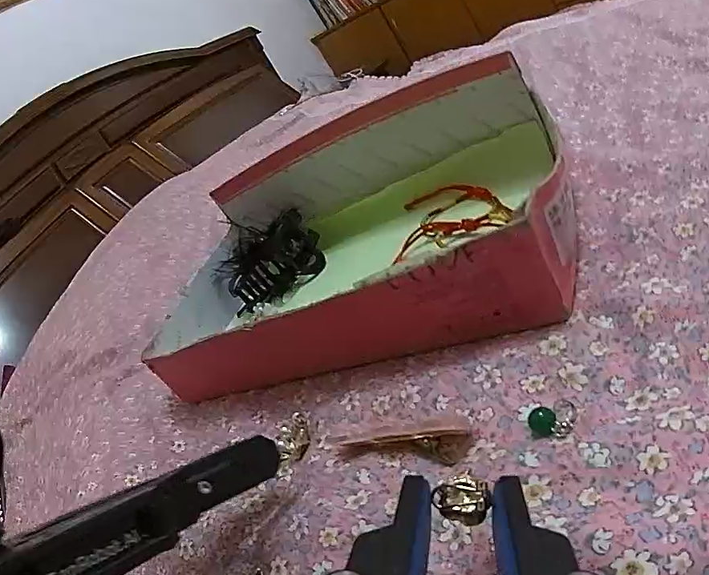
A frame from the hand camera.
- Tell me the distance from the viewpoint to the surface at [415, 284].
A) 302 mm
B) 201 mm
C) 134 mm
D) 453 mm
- B)
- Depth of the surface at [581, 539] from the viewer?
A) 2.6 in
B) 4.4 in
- B)
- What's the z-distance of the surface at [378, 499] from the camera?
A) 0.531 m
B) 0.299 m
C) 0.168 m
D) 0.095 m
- C)
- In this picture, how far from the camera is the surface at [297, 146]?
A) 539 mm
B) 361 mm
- B)
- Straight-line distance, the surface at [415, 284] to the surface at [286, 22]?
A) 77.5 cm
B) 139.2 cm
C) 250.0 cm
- C)
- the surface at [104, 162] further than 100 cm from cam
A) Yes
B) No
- A)
